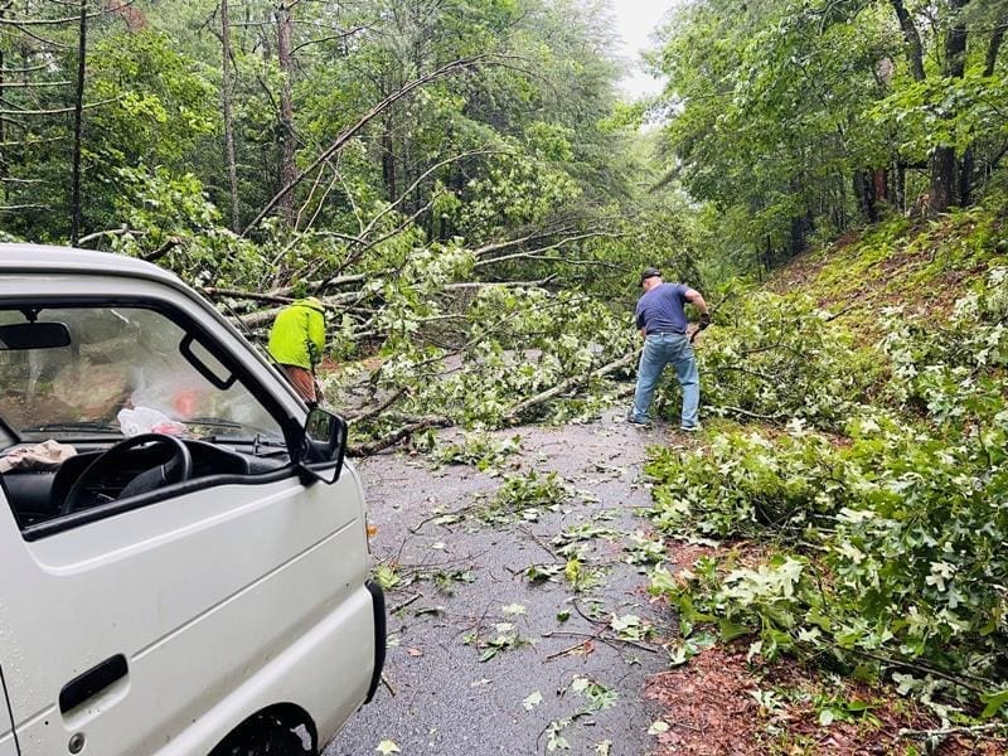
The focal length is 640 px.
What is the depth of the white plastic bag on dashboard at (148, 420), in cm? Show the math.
Edge pixels: (119, 426), (185, 426)
Actual span ≈ 25.8 cm
Span in pixels = 185 − 119 = 66 px
Depth = focal length × actual span ÷ span in pixels = 640 × 25.8 ÷ 66 = 250.2 cm
